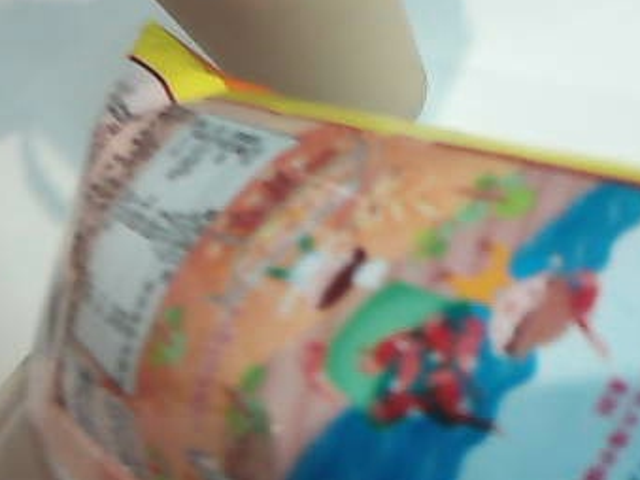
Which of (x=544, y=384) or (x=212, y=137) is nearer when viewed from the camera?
(x=544, y=384)

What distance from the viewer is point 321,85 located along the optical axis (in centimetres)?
25.8

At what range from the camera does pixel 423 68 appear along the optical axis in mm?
297

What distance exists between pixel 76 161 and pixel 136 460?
256 millimetres

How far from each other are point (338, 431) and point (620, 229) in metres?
0.033

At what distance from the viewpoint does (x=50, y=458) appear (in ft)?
0.539

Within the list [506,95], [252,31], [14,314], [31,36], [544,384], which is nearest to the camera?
[544,384]

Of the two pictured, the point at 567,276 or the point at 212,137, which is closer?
the point at 567,276

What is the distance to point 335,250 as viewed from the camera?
98 mm

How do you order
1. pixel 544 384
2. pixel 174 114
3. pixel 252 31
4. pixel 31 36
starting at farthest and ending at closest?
pixel 31 36 → pixel 252 31 → pixel 174 114 → pixel 544 384

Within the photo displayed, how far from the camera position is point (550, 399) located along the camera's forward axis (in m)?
0.071

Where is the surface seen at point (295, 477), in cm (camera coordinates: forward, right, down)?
(8.4, -0.2, 2.3)

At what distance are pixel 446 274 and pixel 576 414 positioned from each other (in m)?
0.022

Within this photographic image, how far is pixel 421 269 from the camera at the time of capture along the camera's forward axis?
0.088m

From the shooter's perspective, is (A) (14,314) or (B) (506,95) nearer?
(B) (506,95)

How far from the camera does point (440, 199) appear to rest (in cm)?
9.3

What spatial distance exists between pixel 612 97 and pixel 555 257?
19.4 cm

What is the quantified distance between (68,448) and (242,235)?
63 mm

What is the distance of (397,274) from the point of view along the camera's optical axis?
0.089m

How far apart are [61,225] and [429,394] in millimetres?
283

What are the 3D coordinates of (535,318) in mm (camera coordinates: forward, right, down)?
(76, 19, 7)

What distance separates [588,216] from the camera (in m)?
0.079

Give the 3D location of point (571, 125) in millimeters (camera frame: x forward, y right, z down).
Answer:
(256, 76, -35)
